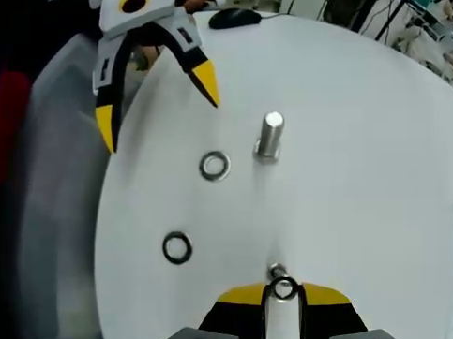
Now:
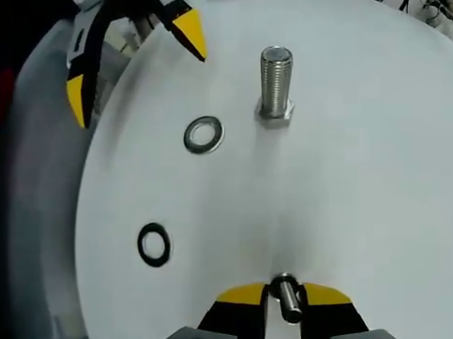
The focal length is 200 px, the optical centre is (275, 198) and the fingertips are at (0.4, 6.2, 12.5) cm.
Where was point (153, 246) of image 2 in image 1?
[176, 249]
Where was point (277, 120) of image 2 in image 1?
[269, 158]
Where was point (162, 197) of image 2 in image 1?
[183, 211]
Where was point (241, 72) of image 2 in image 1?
[242, 113]
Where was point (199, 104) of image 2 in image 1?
[209, 139]
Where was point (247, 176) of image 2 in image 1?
[248, 199]
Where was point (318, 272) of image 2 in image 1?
[306, 273]
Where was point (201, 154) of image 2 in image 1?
[213, 181]
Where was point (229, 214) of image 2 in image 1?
[235, 226]
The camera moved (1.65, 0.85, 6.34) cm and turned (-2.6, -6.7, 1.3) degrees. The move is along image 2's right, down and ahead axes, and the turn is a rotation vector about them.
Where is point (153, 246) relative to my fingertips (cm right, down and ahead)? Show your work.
Match in image 1: (176, 249)
Lens distortion: too large to triangulate
Estimated depth ≈ 13.5 cm
Right of the camera ≈ -9.7 cm
Down from the camera ≈ 3.8 cm
Offset = (right, down, depth) - fingertips = (-9.7, 3.8, 13.5) - (0.4, 6.2, 12.5) = (-10.1, -2.4, 1.0) cm
Is that point where the fingertips would close? no
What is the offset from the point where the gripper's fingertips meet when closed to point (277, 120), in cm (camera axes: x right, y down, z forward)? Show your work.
Match in image 1: (269, 158)
Lens distortion: too large to triangulate
Estimated depth ≈ 14.6 cm
Right of the camera ≈ 0.2 cm
Down from the camera ≈ -6.0 cm
Offset = (right, down, depth) - fingertips = (0.2, -6.0, 14.6) - (0.4, 6.2, 12.5) = (-0.2, -12.2, 2.1) cm
Is that point where the fingertips would close? no
